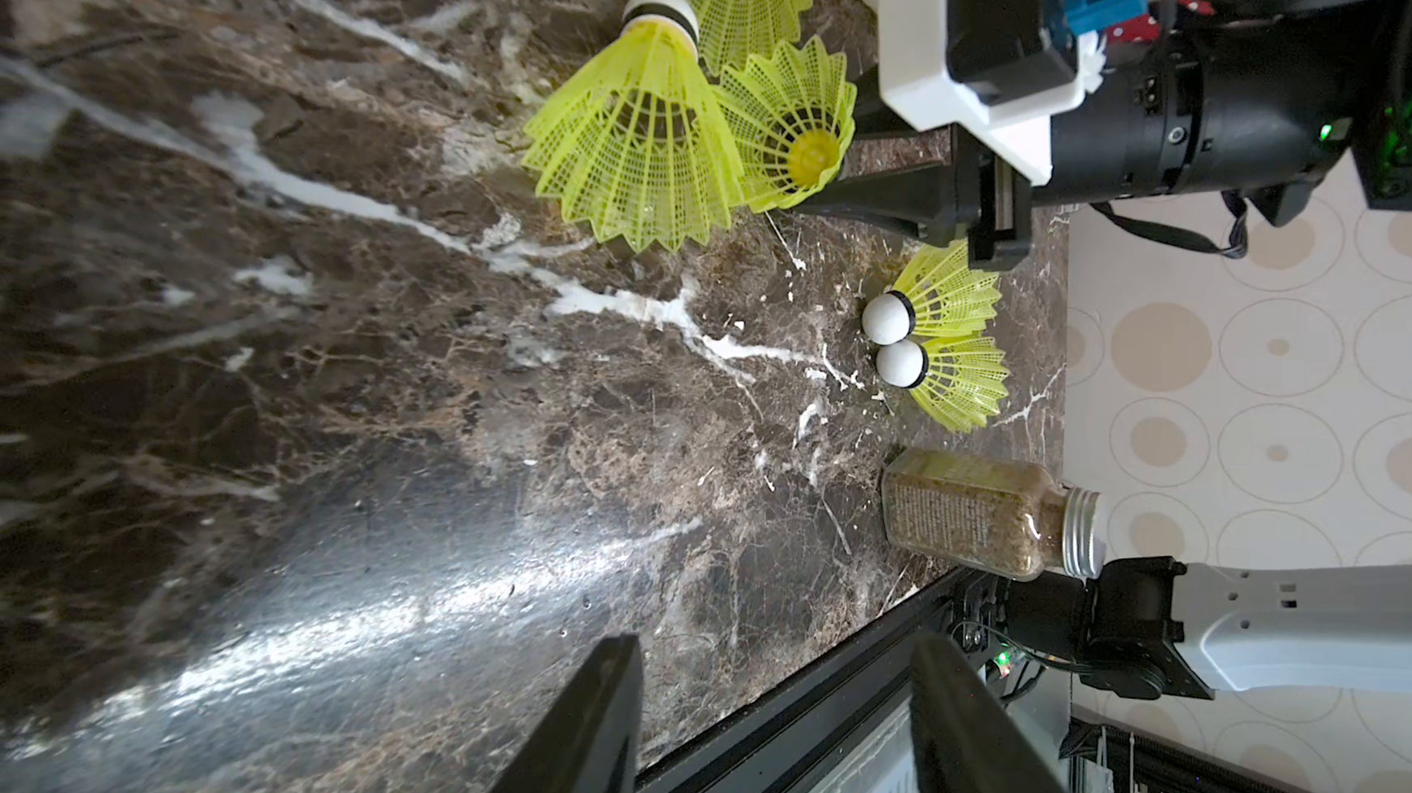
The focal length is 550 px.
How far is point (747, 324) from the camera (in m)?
0.246
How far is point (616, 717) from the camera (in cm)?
8.0
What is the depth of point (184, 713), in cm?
11.6
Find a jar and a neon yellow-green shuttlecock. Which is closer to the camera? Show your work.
Jar: pixel (978, 512), depth ≈ 29.9 cm
Neon yellow-green shuttlecock: pixel (789, 98), depth ≈ 20.5 cm
Depths: 20.5 < 29.9
Closer: neon yellow-green shuttlecock
